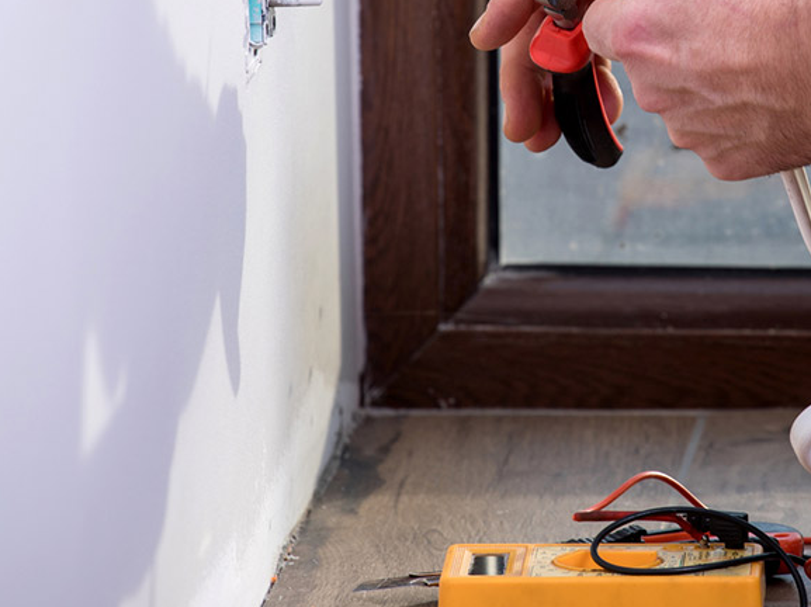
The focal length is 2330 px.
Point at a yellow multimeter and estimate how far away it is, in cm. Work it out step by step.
Pixel: (596, 590)
Edges: (437, 588), (761, 590)
Apparent size = √((761 - 437)² + (590 - 588)²) = 324 px
Actual size ≈ 14.4 cm
Depth = focal length × actual size / apparent size = 2330 × 14.4 / 324 = 103.6 cm
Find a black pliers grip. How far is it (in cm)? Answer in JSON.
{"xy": [574, 48], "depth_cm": 103.6}
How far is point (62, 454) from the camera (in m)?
0.832
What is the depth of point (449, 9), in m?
1.351
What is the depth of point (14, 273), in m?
0.798
